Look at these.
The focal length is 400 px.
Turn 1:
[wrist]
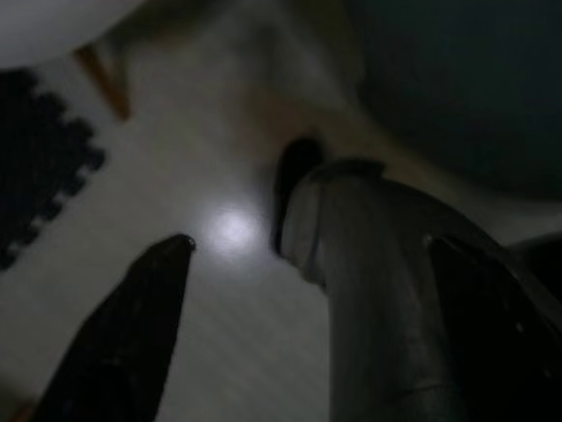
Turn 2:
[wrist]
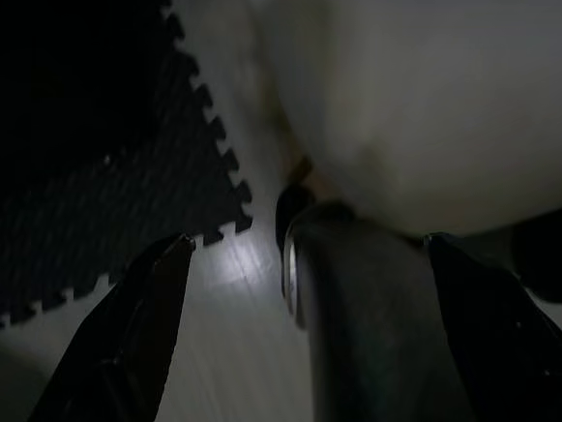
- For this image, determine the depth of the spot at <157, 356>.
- Estimated at 8.3 centimeters.
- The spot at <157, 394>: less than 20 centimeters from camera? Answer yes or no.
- Yes
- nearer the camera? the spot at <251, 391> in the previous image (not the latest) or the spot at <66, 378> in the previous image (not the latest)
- The spot at <66, 378> in the previous image (not the latest) is closer to the camera.
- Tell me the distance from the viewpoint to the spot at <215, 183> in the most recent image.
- Maybe 59.1 centimeters.
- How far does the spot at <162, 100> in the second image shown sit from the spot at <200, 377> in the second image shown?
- About 44.4 centimeters apart.
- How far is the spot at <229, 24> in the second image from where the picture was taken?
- Maybe 60.5 centimeters.
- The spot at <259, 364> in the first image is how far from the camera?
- About 67.4 centimeters.
